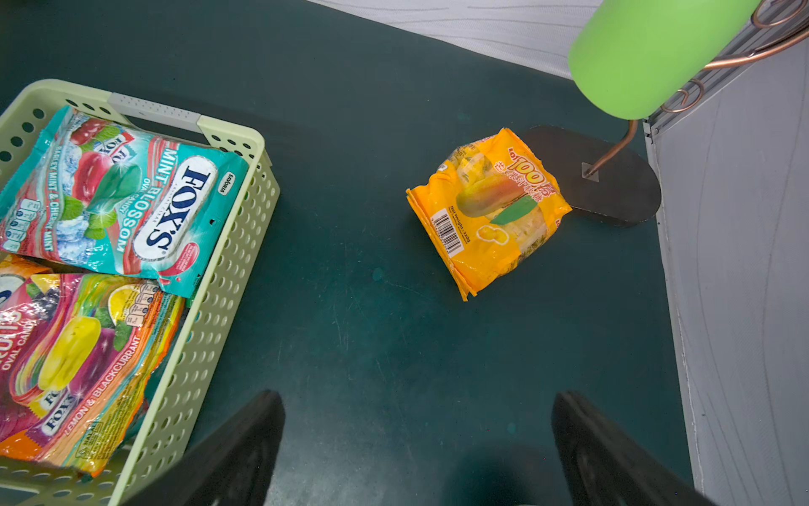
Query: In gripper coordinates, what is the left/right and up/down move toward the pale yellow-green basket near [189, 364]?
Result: left 184 mm and down 95 mm
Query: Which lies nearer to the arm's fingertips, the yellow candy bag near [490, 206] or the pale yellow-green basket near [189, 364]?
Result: pale yellow-green basket
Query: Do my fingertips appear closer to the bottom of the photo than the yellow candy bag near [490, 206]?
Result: yes
